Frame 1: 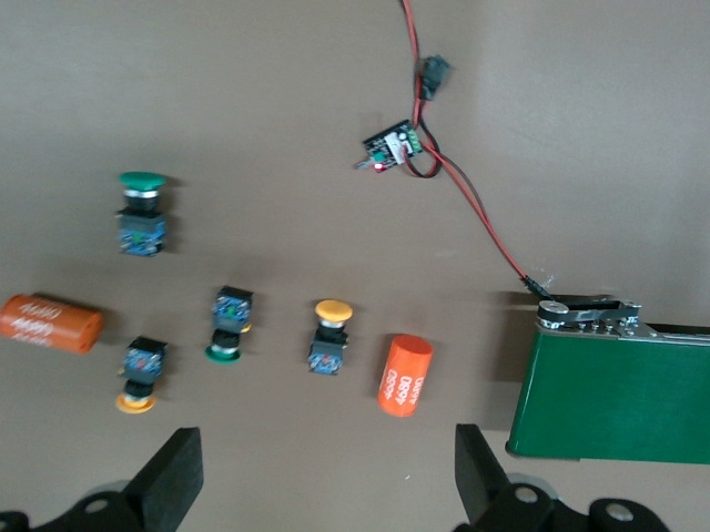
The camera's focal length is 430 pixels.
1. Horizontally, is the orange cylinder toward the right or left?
Left.
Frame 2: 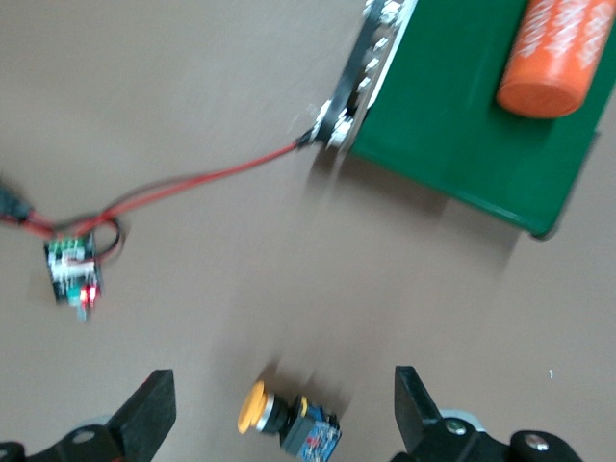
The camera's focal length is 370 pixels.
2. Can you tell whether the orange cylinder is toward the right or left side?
Right.
